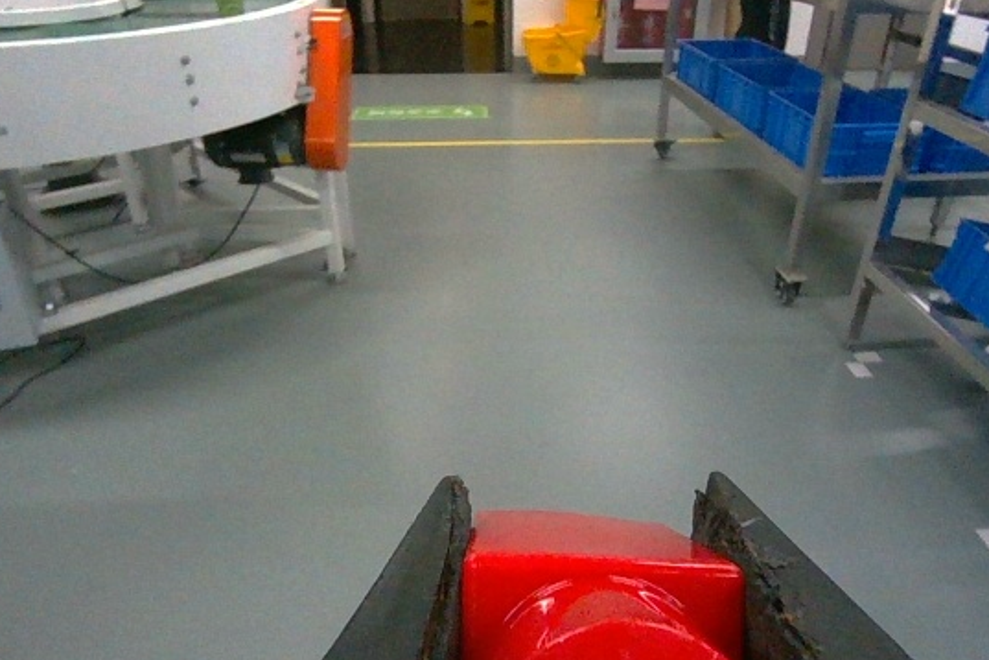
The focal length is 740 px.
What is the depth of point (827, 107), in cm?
198.7
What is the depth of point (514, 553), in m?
0.08
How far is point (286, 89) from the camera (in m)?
1.93
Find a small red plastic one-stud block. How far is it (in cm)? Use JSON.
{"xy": [603, 625], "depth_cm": 6.8}
